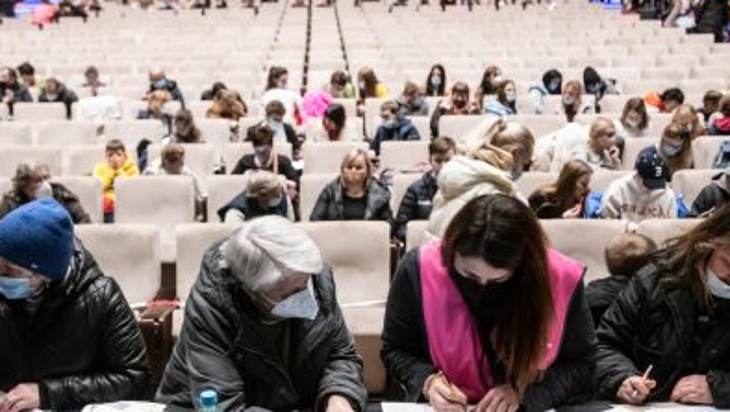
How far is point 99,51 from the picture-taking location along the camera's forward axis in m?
11.4

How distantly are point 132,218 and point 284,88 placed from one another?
403 cm

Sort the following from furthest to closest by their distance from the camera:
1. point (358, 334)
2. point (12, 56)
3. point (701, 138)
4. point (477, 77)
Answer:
point (12, 56) → point (477, 77) → point (701, 138) → point (358, 334)

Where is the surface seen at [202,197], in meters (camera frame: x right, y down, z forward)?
(-1.14, -0.06, 5.02)

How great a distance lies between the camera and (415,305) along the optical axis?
78.8 inches

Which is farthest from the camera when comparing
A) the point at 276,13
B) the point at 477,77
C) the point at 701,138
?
the point at 276,13

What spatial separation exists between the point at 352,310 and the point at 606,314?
110cm

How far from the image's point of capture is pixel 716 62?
10.0 meters

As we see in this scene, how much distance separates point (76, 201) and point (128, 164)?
3.60 ft

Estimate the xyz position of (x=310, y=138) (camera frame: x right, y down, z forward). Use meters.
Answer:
(-0.54, -0.66, 7.10)

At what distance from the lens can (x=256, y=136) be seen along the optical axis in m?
5.17

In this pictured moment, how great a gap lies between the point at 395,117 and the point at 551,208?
2.63m

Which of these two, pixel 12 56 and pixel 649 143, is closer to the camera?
pixel 649 143

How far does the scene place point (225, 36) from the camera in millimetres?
12939

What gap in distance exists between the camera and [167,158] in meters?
4.95

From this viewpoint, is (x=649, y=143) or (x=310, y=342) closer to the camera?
(x=310, y=342)

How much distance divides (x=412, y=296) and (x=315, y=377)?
35cm

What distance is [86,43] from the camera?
1226 centimetres

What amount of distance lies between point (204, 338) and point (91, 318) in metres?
0.42

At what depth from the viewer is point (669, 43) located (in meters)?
11.9

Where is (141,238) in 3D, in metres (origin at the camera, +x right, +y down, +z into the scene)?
(-1.13, 0.16, 3.59)

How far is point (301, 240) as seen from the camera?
1800 mm

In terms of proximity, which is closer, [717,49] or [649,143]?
[649,143]
